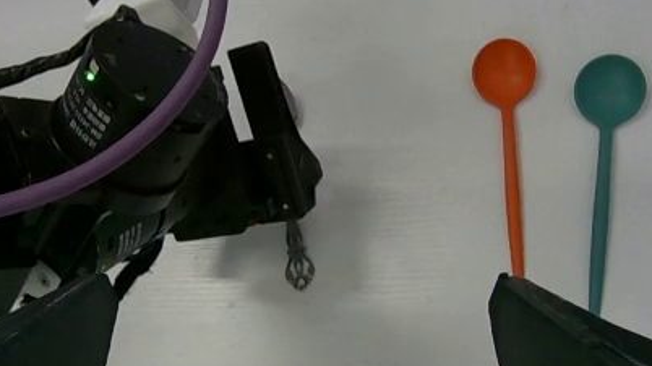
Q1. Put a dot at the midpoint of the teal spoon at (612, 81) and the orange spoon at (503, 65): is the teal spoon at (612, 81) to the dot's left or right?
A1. right

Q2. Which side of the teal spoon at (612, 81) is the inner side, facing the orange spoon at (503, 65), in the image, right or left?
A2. left

